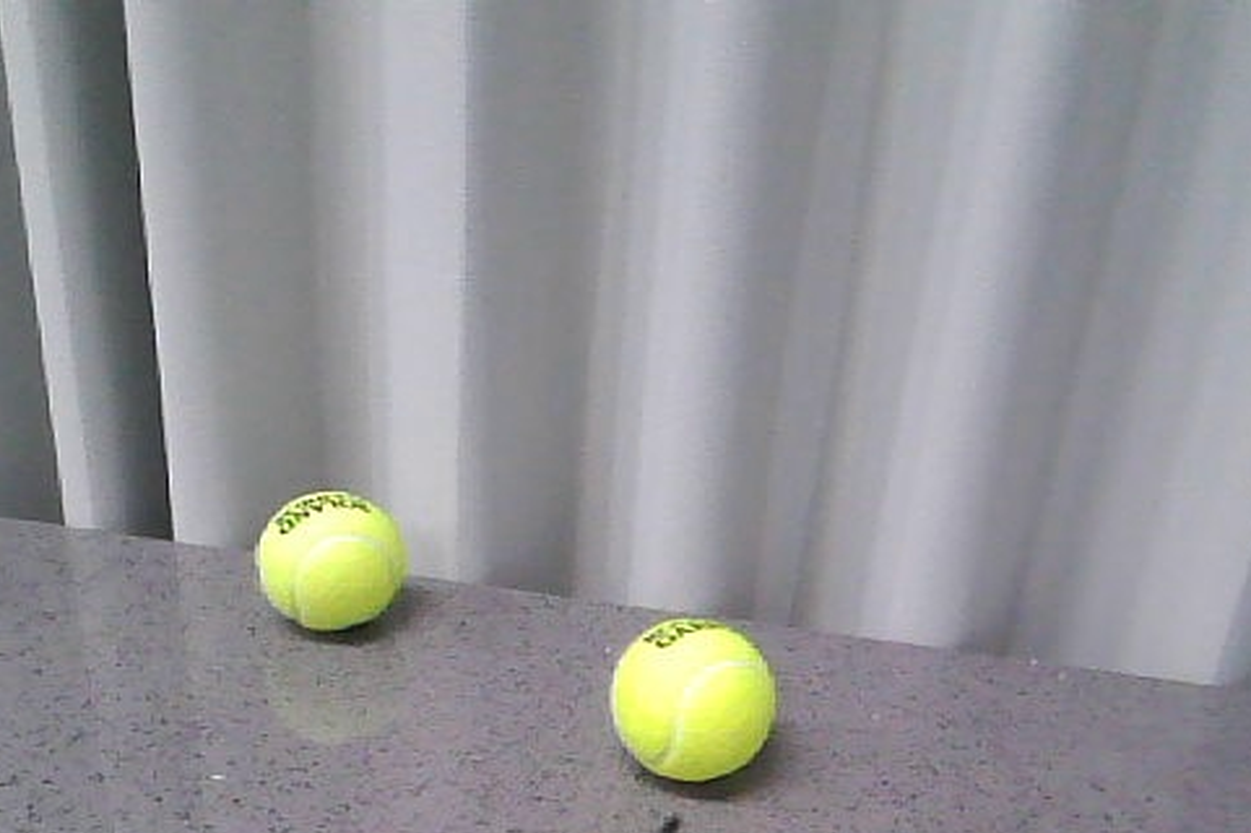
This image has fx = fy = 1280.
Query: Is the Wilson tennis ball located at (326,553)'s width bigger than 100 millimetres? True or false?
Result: False
